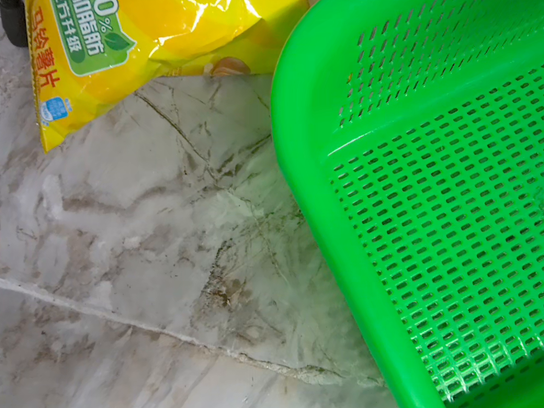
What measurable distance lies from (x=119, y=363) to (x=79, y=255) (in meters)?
0.070

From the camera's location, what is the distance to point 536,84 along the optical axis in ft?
0.971

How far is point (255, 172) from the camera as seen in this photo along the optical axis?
10.20 inches

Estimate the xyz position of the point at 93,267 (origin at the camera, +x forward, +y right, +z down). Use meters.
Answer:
(0.226, -0.117, 0.039)

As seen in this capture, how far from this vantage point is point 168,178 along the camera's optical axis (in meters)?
0.250

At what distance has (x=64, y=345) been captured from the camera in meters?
0.211

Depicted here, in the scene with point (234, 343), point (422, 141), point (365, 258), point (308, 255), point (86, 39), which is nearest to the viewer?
point (365, 258)

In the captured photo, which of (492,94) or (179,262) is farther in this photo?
(492,94)

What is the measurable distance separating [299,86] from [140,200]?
0.130 meters

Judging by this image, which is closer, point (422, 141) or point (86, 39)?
point (86, 39)

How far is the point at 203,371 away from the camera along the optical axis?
21.7 cm

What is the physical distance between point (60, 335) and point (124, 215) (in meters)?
0.082

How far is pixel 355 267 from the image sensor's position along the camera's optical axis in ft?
0.493

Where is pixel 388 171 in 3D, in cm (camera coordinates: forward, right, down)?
(26.6, 7.8, -1.9)

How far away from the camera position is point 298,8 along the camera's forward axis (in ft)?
0.753

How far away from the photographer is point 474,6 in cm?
22.8

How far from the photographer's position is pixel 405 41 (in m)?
0.220

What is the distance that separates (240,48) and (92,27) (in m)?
0.082

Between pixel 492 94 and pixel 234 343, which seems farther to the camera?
pixel 492 94

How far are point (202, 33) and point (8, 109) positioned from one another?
152 mm

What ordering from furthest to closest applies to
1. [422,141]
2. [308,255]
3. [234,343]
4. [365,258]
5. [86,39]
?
[422,141], [308,255], [234,343], [86,39], [365,258]

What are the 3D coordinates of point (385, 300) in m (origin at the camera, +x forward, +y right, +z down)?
(0.149, 0.045, 0.037)

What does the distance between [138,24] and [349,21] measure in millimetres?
104
